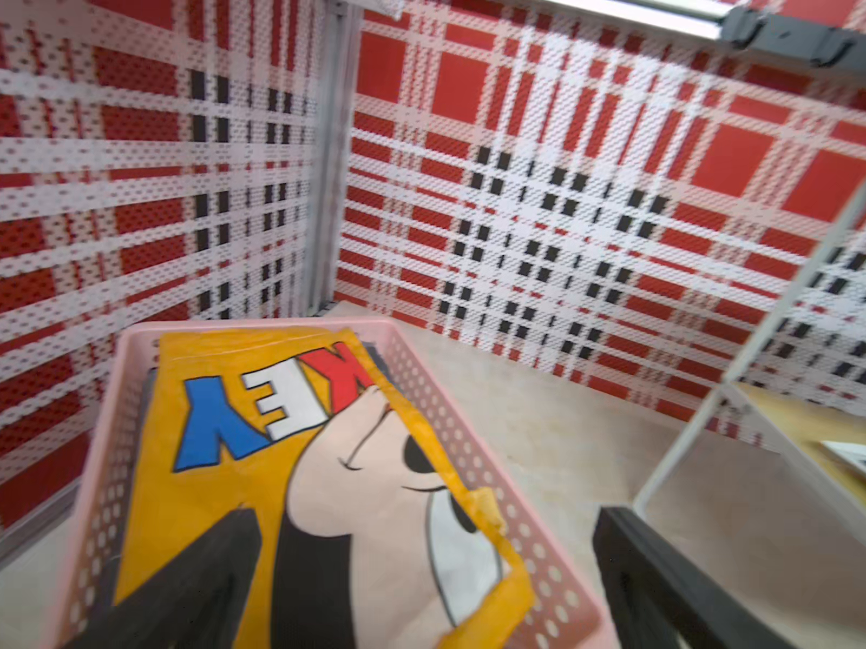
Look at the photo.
Operator: Lateral offset, tool tip to the pink basket at [468, 444]? Tell me briefly.
Robot: Something like 1.5 in right.
Operator: Robot, how far are your fingertips from the cloth at [193, 495]? Tell me briefly.
Robot: Around 7.0 in, I'd say.
Operator: What is the depth gap between the gripper fingertips and the pink basket at [468, 444], along the approach direction only? Tell me briefly.
Robot: Approx. 6.6 in.
